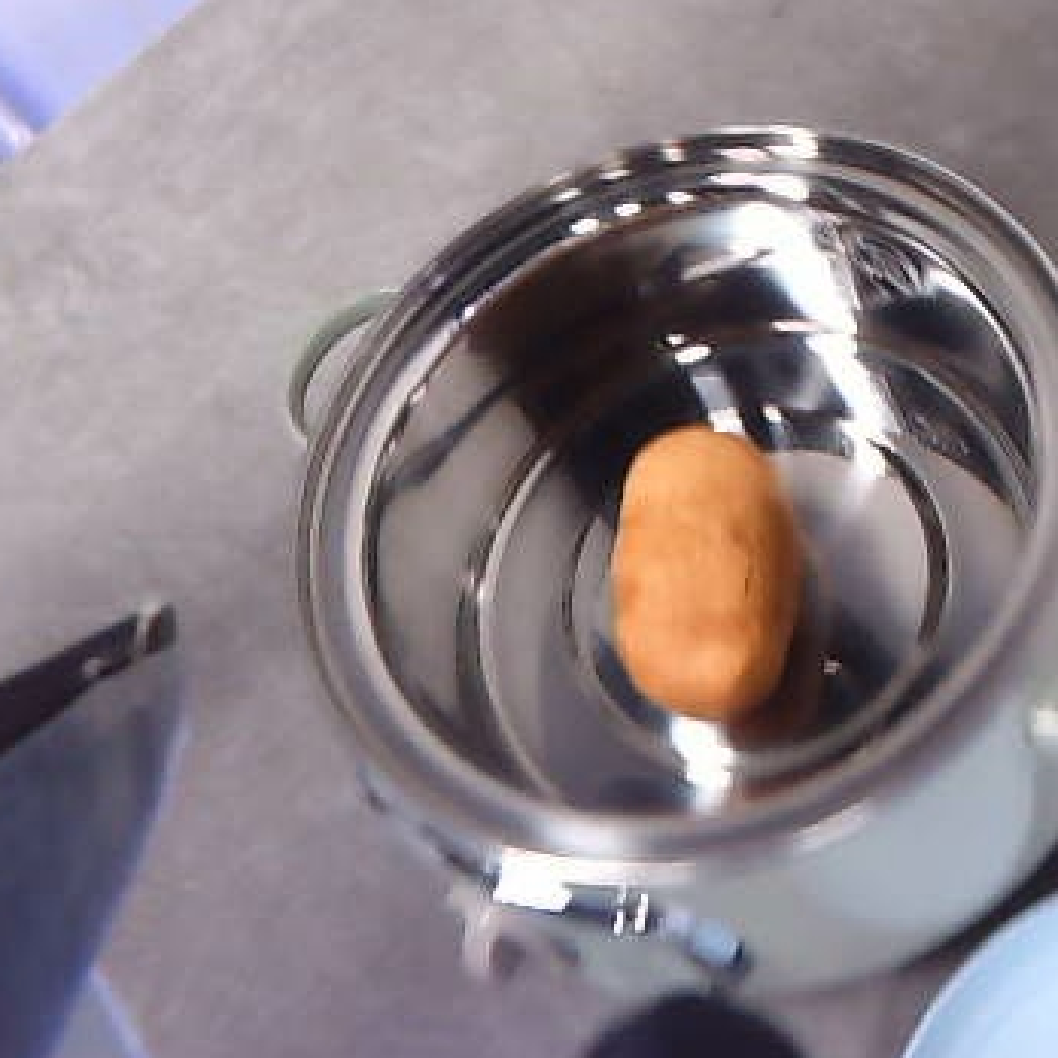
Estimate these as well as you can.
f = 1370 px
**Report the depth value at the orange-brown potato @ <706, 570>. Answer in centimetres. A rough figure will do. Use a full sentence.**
From where the picture was taken, the orange-brown potato @ <706, 570> is about 40 centimetres away.

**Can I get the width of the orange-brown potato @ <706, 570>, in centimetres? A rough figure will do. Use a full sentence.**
In reality, the orange-brown potato @ <706, 570> is 6 centimetres wide.

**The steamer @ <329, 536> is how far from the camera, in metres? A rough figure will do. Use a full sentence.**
The steamer @ <329, 536> has a depth from the camera of 0.41 metres.

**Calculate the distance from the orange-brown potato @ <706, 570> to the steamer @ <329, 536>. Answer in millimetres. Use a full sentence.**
In the real scene, the orange-brown potato @ <706, 570> and the steamer @ <329, 536> are separated by 114 millimetres, point to point.

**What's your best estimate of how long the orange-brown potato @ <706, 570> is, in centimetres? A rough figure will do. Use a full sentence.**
The object referred to as the orange-brown potato @ <706, 570> is roughly 9 centimetres long.

